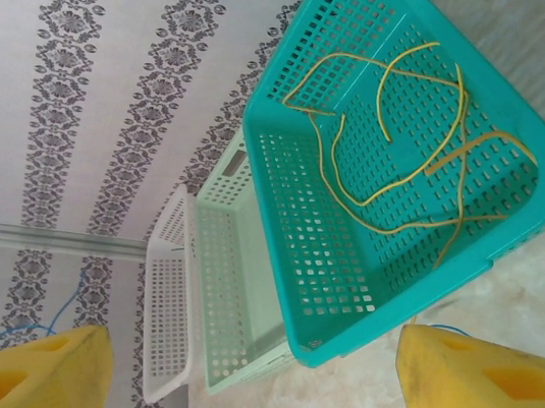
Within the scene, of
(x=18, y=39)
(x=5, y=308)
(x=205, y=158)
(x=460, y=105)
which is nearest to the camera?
(x=460, y=105)

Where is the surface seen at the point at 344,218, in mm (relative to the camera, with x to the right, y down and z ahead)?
(83, 16, 469)

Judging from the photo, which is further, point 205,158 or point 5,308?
point 5,308

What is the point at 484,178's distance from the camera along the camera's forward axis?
33.6cm

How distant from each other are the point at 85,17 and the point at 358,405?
1.785 ft

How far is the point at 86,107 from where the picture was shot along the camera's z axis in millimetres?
594

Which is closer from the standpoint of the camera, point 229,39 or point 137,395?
point 229,39

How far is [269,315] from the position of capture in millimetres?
598

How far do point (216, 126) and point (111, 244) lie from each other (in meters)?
0.46

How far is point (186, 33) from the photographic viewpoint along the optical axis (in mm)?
508

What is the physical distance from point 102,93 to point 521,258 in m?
0.55

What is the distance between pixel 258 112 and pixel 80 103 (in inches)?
10.91

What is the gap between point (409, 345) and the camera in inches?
3.54

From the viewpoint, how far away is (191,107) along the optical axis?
62.2 centimetres

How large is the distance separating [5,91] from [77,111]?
99 millimetres

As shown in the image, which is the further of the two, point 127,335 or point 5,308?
point 127,335

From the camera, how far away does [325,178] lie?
1.606ft

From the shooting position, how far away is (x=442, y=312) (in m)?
0.36

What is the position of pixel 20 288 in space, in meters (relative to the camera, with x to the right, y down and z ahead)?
(-0.533, 0.179, 0.822)

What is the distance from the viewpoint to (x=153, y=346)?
79.6cm

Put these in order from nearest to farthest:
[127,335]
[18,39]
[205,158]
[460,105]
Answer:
[460,105]
[18,39]
[205,158]
[127,335]

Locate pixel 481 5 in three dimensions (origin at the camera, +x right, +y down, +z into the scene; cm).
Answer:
(19.1, -18.2, 36.9)

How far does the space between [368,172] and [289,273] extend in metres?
0.15
